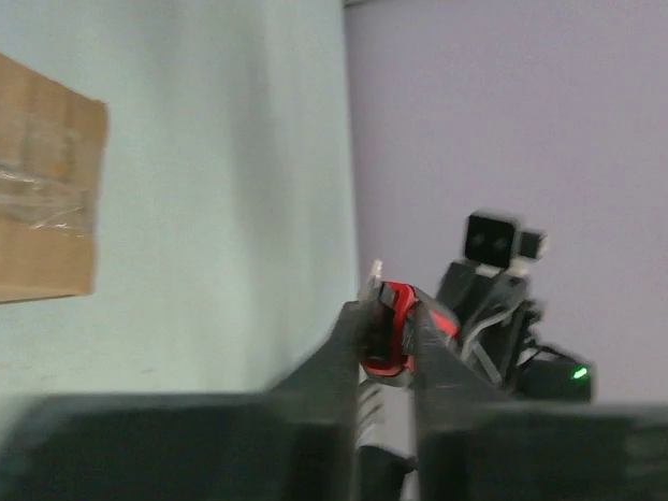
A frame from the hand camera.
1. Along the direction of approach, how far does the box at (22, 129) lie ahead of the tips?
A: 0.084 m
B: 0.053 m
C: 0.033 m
A
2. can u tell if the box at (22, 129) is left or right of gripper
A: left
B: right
A
